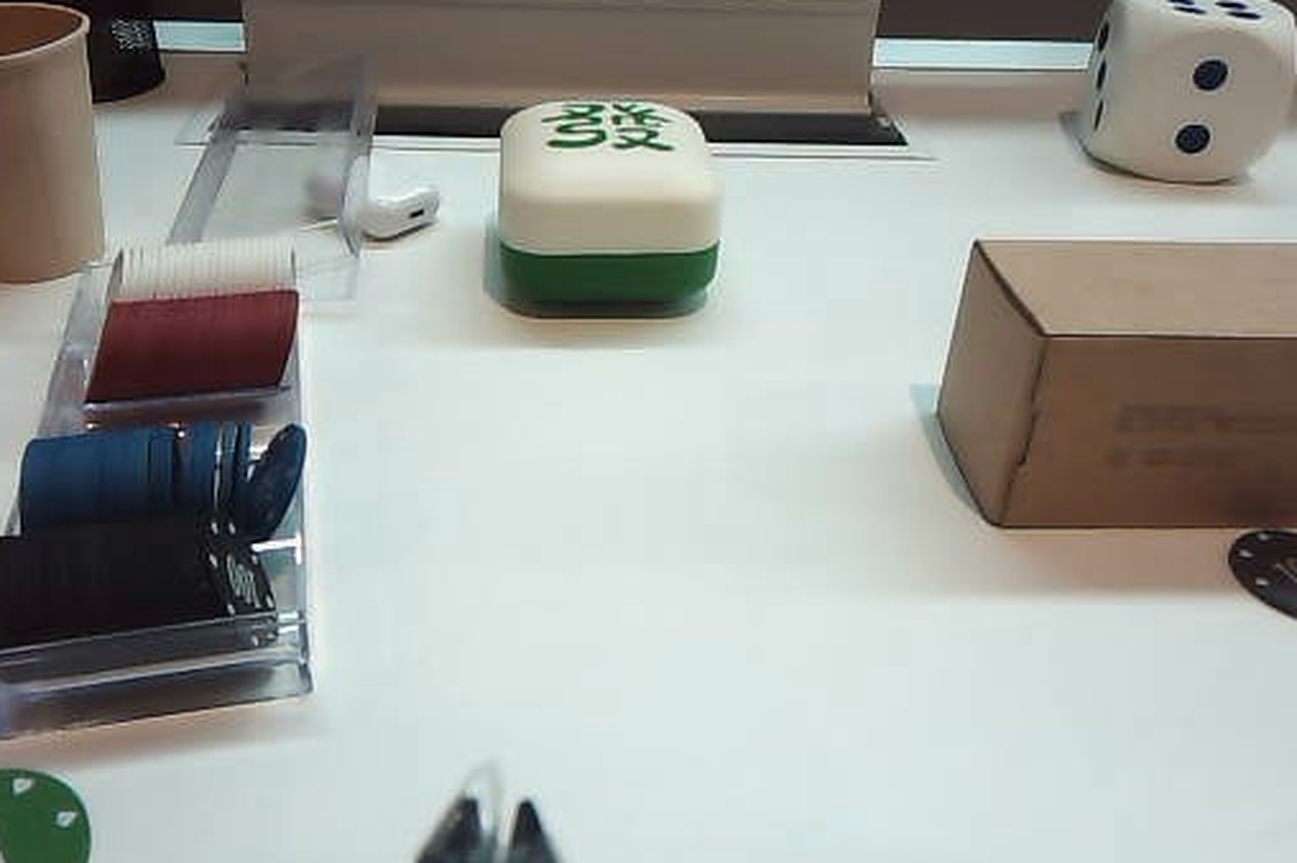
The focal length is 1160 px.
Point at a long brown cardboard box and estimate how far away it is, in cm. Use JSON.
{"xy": [1188, 384], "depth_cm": 33.0}
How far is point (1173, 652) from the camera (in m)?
0.312
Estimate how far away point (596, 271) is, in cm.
44.3
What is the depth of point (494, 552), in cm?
33.8
